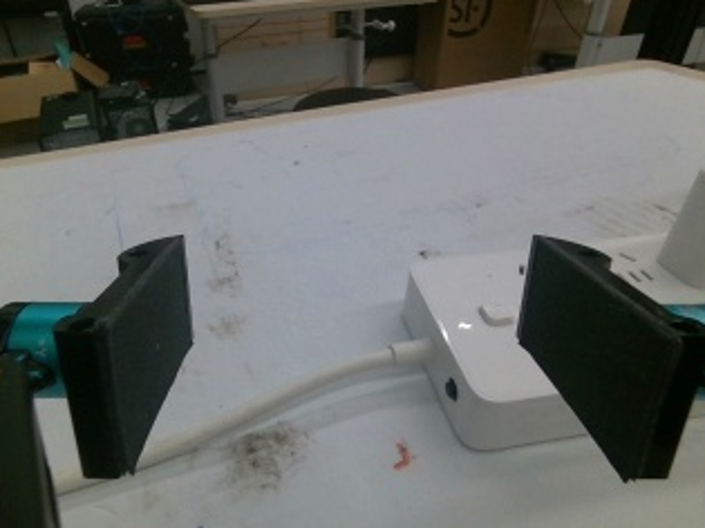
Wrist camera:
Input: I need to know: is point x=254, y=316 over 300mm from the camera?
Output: no
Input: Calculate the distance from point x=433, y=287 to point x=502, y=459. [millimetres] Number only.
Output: 76
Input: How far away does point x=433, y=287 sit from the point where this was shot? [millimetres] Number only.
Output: 226
